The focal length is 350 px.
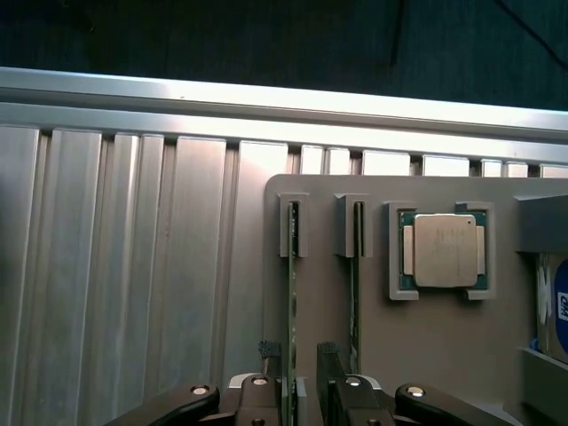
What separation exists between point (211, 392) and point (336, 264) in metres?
0.131

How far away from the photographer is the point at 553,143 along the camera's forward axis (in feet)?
0.775

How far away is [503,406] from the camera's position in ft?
0.707

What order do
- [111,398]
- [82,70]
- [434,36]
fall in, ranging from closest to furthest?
1. [111,398]
2. [82,70]
3. [434,36]

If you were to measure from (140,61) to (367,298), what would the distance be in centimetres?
114.0

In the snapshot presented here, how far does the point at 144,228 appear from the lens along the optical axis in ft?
0.722

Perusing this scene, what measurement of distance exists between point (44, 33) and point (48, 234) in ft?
3.942

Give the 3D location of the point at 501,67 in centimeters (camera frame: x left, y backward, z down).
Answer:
(-72.9, -115.2, -49.8)

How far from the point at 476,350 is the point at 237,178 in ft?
0.605

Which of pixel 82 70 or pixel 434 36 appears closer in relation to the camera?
pixel 82 70

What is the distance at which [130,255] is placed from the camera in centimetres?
21.9

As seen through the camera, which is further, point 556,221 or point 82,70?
point 82,70

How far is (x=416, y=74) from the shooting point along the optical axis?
44.48 inches

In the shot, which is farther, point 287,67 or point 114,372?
point 287,67

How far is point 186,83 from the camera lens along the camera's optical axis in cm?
22.5

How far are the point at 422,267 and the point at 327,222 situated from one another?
6.1 centimetres

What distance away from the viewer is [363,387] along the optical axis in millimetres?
104

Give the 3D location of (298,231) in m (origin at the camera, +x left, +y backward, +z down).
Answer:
(-0.009, -0.195, 0.008)

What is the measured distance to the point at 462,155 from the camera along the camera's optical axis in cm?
23.0

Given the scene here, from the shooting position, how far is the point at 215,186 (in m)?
0.223

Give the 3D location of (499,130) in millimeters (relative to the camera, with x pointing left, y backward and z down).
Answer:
(-145, -232, -59)

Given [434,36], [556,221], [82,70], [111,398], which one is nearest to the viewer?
[556,221]

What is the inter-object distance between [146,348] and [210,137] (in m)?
0.139
